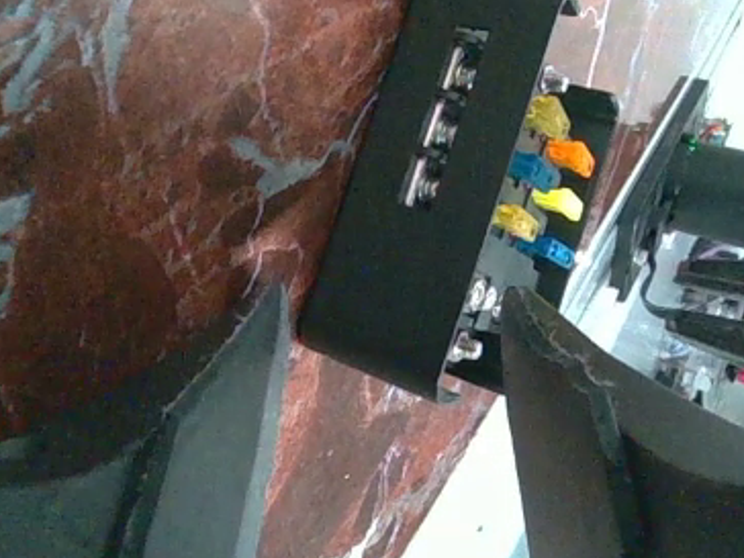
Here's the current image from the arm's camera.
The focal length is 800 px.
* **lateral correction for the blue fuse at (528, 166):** right
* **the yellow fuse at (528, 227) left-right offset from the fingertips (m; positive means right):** +0.036
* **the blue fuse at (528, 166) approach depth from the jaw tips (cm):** 3.4
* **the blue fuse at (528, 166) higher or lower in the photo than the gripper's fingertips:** higher
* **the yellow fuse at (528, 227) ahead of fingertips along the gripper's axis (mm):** 27
